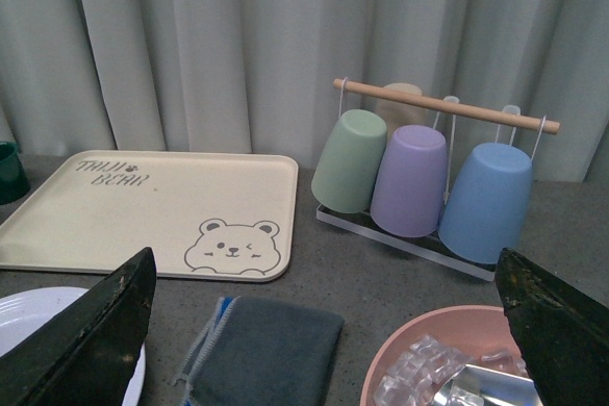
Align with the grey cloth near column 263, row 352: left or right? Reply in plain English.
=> With the gripper as reference, the grey cloth near column 263, row 352 sits to the left.
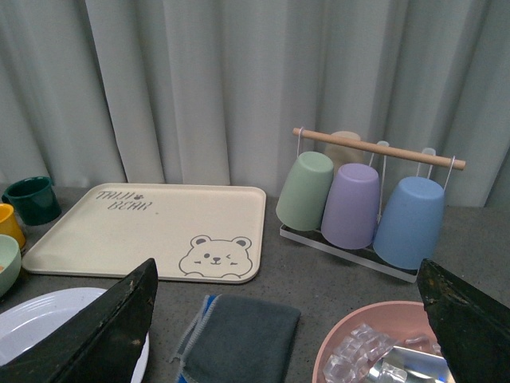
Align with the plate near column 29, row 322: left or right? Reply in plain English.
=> With the gripper as reference, the plate near column 29, row 322 sits to the left.
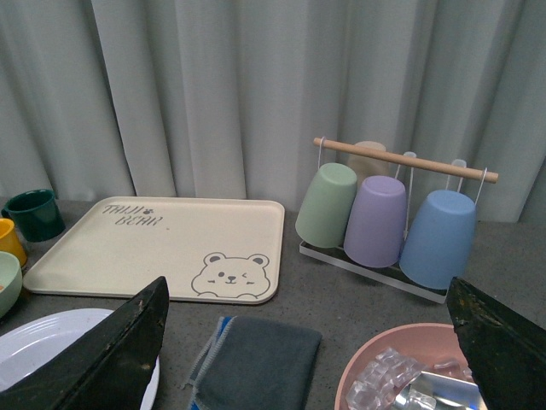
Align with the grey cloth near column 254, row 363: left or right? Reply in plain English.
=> With the gripper as reference, the grey cloth near column 254, row 363 sits to the left.
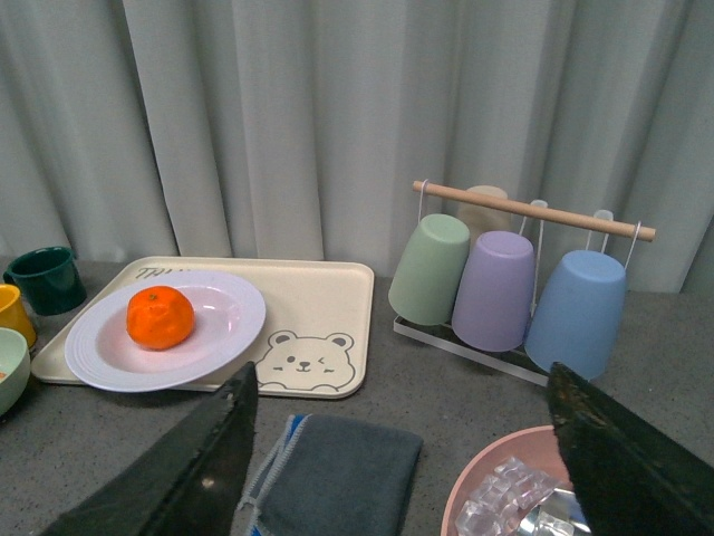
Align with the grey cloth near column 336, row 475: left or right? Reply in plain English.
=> With the gripper as reference, the grey cloth near column 336, row 475 sits to the left.
